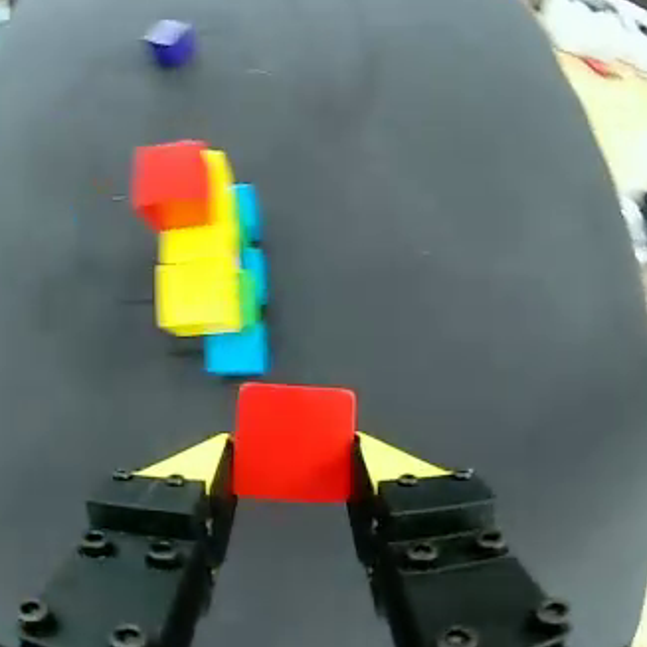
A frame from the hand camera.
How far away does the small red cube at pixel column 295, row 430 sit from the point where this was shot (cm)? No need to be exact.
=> The small red cube at pixel column 295, row 430 sits about 10 centimetres away.
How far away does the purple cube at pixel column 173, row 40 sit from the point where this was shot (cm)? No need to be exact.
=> The purple cube at pixel column 173, row 40 sits about 31 centimetres away.
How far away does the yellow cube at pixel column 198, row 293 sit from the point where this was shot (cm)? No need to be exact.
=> The yellow cube at pixel column 198, row 293 sits about 19 centimetres away.
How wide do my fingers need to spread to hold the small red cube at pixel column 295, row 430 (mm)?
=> 30 millimetres, roughly.
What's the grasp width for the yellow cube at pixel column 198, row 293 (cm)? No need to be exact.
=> That'd be about 4 centimetres.
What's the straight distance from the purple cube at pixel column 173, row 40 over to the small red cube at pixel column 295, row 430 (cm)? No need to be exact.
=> approx 34 centimetres
